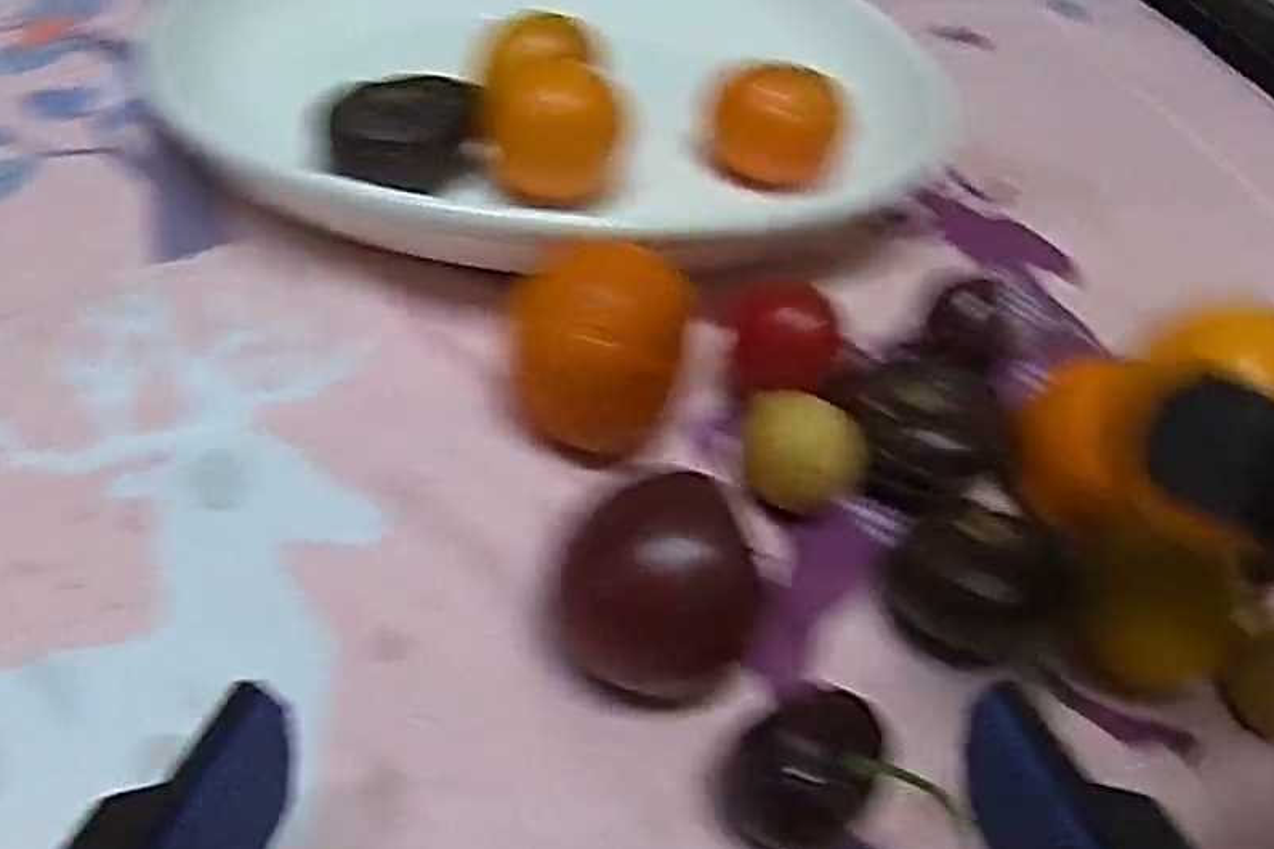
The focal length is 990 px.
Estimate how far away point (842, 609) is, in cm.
19.2
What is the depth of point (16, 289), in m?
0.217
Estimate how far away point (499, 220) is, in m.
0.202
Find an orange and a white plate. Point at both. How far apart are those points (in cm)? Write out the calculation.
Orange: at (776, 119), depth ≈ 26.6 cm
White plate: at (268, 31), depth ≈ 30.6 cm
Difference across the image ≈ 17.4 cm
Depth difference = 30.6 - 26.6 = 4.0 cm
Distance = √(difference across the image² + depth difference²) = √(17.4² + 4.0²) = 17.9 cm
